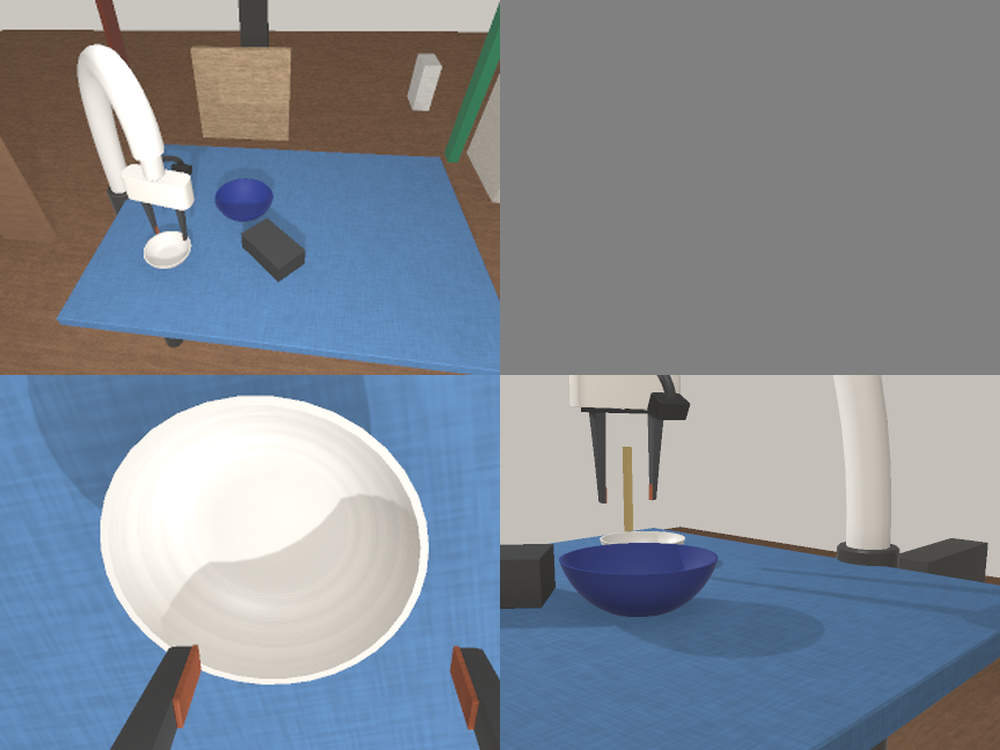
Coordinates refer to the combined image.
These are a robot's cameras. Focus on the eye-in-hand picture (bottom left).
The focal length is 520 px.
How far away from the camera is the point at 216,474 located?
207mm

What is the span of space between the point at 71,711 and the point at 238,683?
88 mm

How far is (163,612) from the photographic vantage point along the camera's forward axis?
22.1 centimetres

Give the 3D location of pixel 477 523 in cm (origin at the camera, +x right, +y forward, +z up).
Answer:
(9.4, 20.7, 1.6)

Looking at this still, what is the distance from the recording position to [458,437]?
7.48 inches

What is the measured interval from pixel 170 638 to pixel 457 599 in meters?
0.125

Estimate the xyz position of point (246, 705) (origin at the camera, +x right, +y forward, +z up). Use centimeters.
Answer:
(-0.1, 27.1, -7.2)

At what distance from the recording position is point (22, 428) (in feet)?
0.695

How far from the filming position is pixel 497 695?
0.118 metres

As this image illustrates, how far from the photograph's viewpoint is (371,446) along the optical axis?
16.6 centimetres

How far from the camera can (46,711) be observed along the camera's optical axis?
0.943 ft

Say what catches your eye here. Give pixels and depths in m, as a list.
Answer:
- bowl (265, 539): 0.218 m

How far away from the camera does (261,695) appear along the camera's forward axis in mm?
267
